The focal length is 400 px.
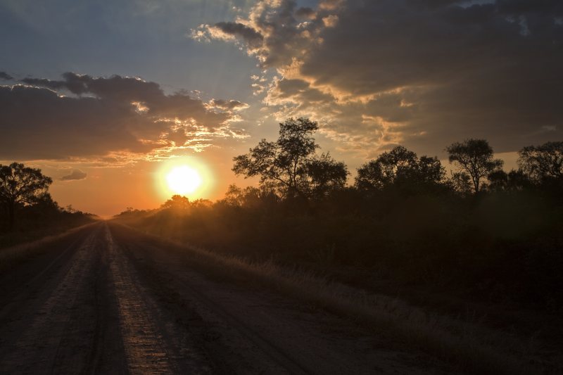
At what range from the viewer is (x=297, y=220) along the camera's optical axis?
32.0m

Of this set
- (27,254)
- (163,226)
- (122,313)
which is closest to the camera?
(122,313)

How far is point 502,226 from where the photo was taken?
15.0 metres

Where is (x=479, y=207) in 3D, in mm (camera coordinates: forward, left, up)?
(16516, -8090, -805)

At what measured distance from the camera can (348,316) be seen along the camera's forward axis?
9.55 metres

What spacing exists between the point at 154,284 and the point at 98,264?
7224mm

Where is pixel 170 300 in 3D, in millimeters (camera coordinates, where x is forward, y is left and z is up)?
(10859, 2976, -3024)

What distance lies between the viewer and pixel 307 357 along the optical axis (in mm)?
6531

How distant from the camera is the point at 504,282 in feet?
44.5

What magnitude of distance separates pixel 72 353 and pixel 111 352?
0.61 metres

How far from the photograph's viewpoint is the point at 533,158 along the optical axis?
4184cm

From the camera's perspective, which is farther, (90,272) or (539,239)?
(90,272)

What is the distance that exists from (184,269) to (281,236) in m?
14.4

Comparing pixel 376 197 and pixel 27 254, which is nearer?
pixel 27 254

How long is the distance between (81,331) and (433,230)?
14557 mm

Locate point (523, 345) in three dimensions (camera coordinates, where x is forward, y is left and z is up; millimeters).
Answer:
(9664, -5794, -3784)

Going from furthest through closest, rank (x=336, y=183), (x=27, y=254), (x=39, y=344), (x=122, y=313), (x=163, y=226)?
1. (x=163, y=226)
2. (x=336, y=183)
3. (x=27, y=254)
4. (x=122, y=313)
5. (x=39, y=344)

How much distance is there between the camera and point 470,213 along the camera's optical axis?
16.9 m

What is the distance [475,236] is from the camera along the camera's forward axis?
15.8 m

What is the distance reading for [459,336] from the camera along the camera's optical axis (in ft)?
28.5

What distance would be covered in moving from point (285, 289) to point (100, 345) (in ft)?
21.3

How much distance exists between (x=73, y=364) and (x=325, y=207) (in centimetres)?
3695

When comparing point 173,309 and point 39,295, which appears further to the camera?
point 39,295
